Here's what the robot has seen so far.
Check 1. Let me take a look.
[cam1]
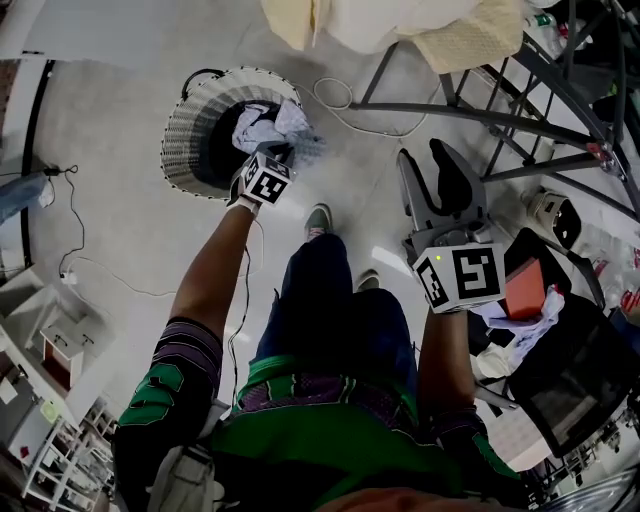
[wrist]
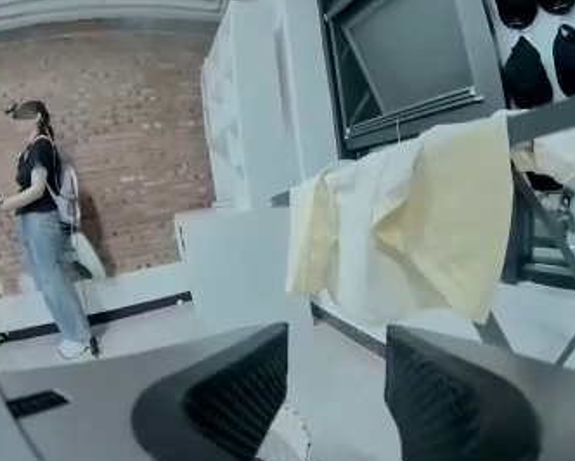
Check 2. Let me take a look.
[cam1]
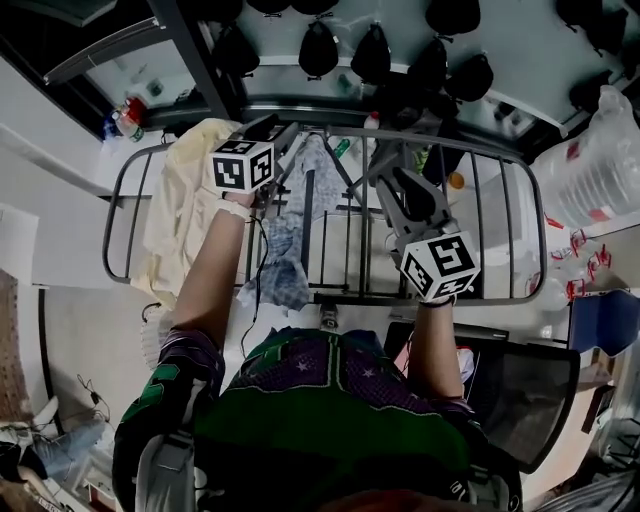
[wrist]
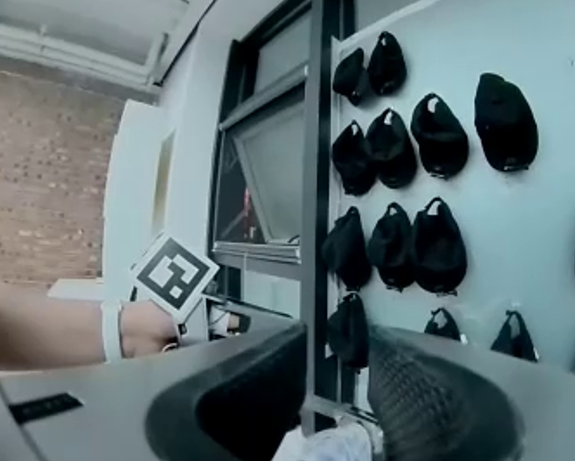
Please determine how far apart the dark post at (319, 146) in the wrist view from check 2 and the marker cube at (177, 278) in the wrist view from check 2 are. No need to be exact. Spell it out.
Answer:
Seventy-seven centimetres.
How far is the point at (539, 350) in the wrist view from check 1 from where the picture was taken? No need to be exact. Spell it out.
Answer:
Forty-nine centimetres.
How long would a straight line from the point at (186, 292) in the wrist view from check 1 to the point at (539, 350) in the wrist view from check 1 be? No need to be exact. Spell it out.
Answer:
Two hundred forty-one centimetres.
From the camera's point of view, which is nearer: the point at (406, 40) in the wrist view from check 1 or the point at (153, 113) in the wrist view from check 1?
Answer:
The point at (406, 40) in the wrist view from check 1.
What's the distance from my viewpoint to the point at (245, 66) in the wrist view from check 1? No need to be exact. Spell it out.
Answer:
One hundred twenty-three centimetres.
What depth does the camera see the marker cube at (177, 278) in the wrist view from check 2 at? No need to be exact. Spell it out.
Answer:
Twenty-five centimetres.
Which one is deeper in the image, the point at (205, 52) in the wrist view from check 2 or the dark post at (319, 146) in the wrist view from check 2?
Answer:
The point at (205, 52) in the wrist view from check 2.
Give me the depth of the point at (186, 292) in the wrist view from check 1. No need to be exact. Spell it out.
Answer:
Two hundred thirty-one centimetres.
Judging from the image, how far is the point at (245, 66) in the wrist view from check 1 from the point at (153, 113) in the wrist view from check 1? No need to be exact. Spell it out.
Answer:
One hundred twenty-four centimetres.
